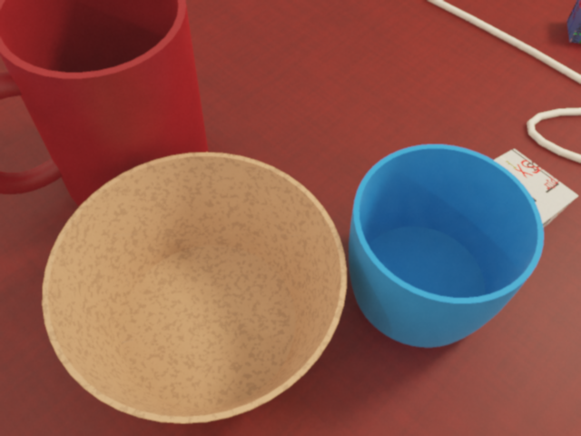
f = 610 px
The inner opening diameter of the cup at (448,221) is 6.9cm.
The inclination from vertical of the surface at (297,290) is 21 degrees.
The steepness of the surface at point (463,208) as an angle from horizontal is 84 degrees.
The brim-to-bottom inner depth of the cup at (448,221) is 5.4cm.
